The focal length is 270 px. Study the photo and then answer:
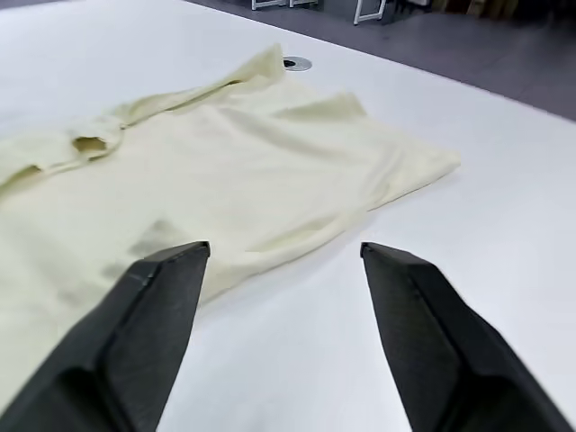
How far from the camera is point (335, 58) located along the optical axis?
1.522 feet

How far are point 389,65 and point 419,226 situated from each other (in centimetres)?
37.0

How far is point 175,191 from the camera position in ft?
0.726

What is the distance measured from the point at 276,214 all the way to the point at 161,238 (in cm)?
8.3

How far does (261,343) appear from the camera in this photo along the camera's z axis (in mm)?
146

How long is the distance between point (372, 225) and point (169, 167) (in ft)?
0.586

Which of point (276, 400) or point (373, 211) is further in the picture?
point (373, 211)

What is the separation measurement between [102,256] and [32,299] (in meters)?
0.040

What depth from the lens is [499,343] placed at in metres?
0.055

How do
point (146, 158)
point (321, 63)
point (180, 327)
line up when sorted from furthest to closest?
point (321, 63), point (146, 158), point (180, 327)

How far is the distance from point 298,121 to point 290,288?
0.700 ft

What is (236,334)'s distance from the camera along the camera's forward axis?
148 mm

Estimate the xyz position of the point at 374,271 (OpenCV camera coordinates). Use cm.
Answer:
(2.9, 1.3, 9.1)

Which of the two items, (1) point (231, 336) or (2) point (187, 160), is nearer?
(1) point (231, 336)

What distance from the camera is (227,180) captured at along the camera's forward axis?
23.3cm

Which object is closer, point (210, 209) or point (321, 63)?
point (210, 209)

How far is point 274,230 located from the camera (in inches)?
7.82

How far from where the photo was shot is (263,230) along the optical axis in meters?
0.198

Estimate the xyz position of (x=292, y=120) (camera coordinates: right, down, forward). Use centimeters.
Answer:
(0.7, -12.8, 31.3)

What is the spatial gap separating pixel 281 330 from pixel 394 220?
0.125 meters

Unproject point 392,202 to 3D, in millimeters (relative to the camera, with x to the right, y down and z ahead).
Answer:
(88, -24, 228)

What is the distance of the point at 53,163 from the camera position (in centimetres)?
22.7

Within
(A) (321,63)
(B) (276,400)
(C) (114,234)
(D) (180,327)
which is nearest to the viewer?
(D) (180,327)
